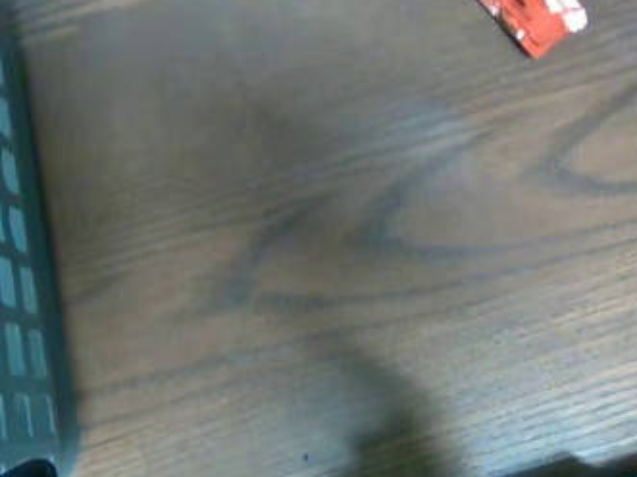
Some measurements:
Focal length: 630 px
* **d_depth(the surface at <120, 129>, the surface at <8, 229>):** 6.9 cm
* **the surface at <591, 6> range from camera:** 38.8 cm
* **the surface at <399, 374> depth (from camera):** 35.1 cm
